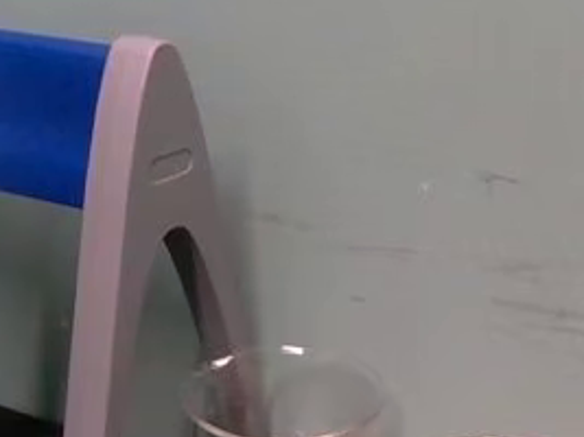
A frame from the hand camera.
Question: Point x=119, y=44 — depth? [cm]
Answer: 37 centimetres

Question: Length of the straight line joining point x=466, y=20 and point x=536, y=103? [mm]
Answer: 48 millimetres

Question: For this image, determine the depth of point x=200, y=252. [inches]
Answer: 16 inches

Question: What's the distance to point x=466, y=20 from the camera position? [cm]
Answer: 38 centimetres

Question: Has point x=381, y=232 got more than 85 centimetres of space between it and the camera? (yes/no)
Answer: no

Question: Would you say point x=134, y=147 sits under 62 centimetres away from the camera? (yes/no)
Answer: yes

